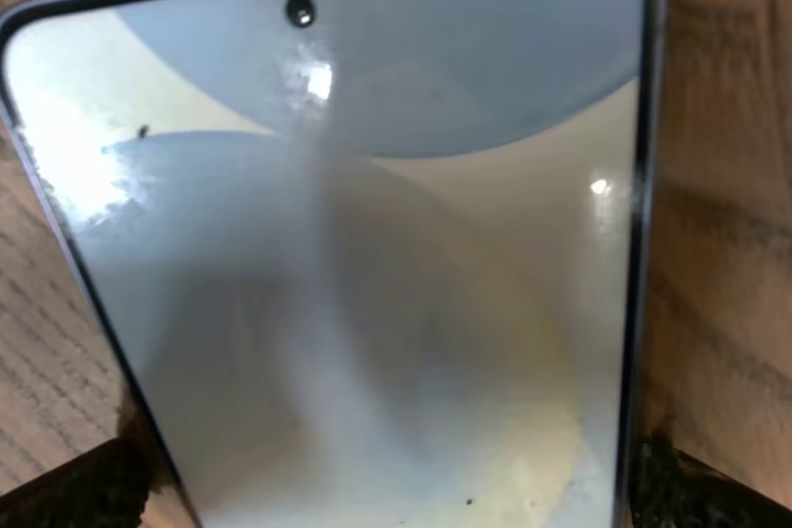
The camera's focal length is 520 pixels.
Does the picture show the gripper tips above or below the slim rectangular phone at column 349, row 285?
below

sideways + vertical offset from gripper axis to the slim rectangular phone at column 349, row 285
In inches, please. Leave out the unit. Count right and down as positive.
[-0.2, -1.6]

